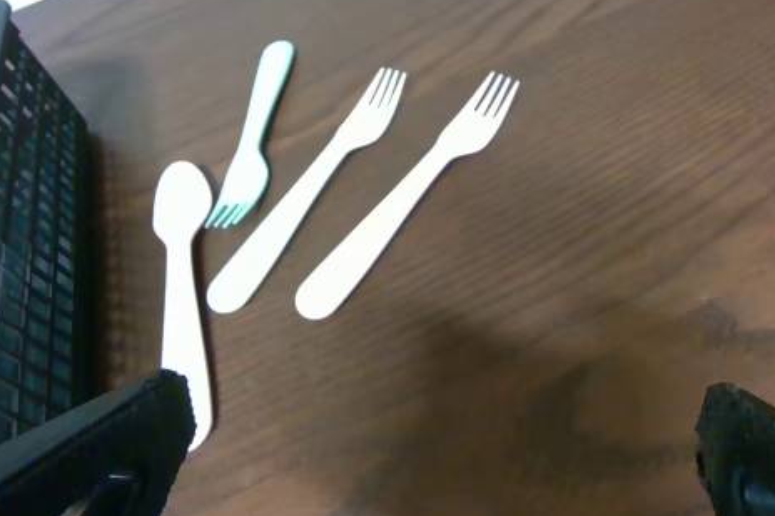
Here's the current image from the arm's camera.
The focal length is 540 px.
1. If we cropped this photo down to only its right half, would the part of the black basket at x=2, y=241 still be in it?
no
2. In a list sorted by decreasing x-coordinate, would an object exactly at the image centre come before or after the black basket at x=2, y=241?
before
